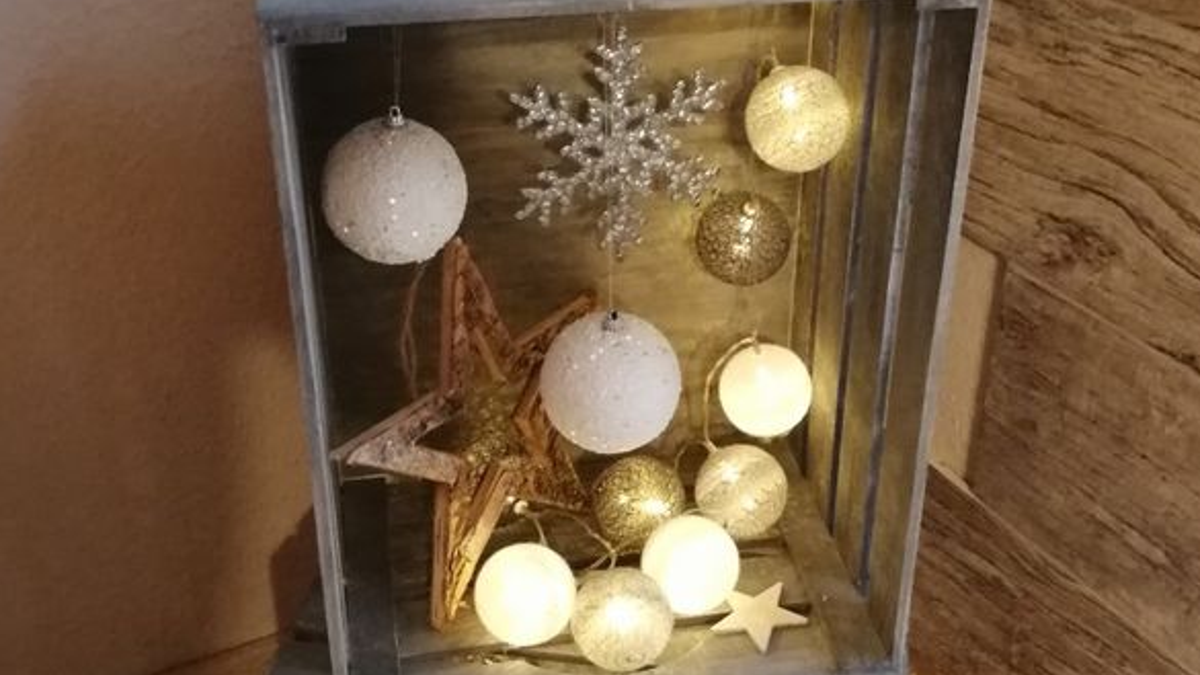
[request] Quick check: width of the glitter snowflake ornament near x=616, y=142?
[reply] Around 0.13 m.
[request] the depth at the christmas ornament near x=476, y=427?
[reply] Around 1.45 m.
